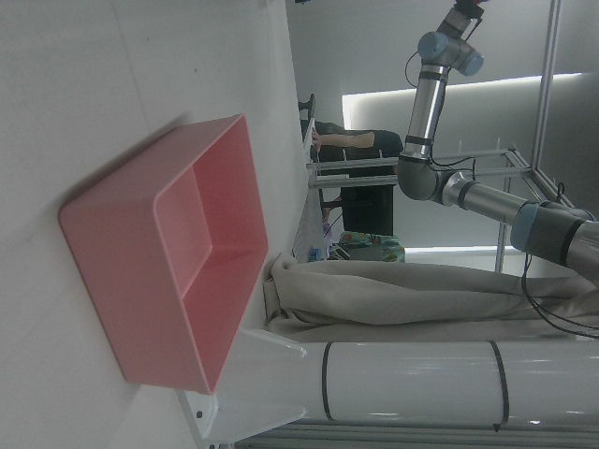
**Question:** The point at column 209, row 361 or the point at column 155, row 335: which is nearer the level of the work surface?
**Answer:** The point at column 155, row 335

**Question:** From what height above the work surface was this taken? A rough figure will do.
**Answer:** About 287 millimetres

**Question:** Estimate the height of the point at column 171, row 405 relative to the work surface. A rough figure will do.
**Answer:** About 0 millimetres

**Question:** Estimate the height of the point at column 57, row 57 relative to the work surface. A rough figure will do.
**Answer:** About 0 millimetres

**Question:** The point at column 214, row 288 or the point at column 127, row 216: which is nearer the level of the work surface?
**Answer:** The point at column 214, row 288

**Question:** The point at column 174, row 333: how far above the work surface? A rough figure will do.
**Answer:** About 83 millimetres

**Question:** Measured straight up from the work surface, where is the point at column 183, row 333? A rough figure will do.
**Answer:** About 94 millimetres

